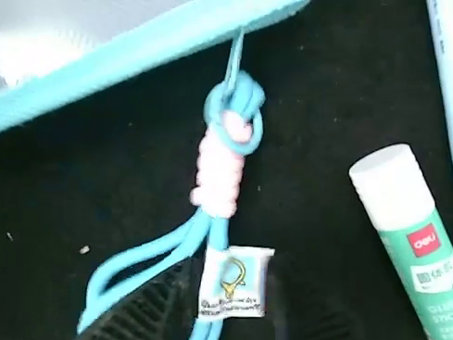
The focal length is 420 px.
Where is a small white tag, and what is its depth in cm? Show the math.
Pixel: (233, 277)
Endpoints: (229, 316), (240, 246)
Size in pixels = sqrt((240 - 229)^2 + (316 - 246)^2) = 71 px
True size: about 2.8 cm
Distance from the camera = focal length * true size / size in pixels = 420 * 2.8 / 71 = 16.6 cm
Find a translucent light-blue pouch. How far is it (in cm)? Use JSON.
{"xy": [15, 59], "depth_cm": 13.9}
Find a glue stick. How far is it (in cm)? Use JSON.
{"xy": [388, 180], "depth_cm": 13.0}
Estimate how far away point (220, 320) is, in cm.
16.0
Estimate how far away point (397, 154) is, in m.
0.131
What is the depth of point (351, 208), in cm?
15.3
